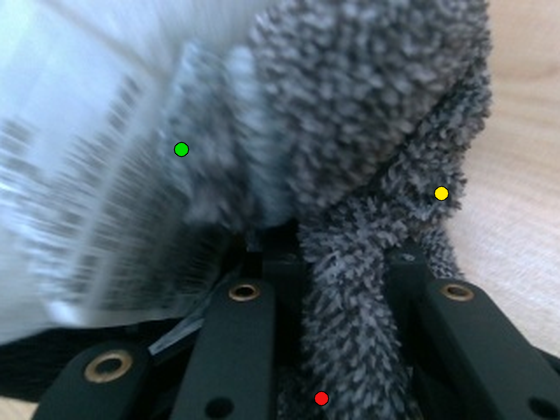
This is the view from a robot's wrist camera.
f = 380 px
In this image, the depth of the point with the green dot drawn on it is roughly 7.2 cm.
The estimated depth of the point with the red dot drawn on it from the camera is 6.9 cm.
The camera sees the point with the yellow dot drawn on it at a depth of 8.6 cm.
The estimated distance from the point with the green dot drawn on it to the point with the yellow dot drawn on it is 5.8 cm.
